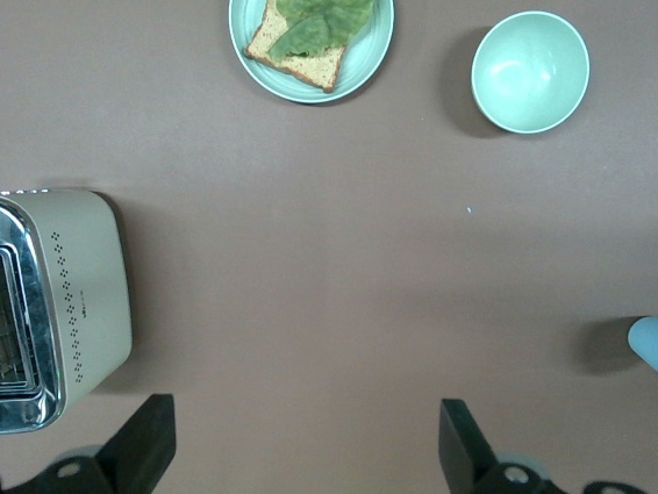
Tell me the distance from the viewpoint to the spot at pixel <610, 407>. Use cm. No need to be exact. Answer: 63cm
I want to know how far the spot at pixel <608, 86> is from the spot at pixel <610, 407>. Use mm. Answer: 442mm
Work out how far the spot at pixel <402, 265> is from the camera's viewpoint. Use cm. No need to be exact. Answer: 61cm
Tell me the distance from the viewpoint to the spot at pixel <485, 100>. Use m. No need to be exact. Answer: 0.55m
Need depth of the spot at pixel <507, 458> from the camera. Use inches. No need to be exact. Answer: 26in
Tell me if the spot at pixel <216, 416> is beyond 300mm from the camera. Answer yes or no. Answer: Yes
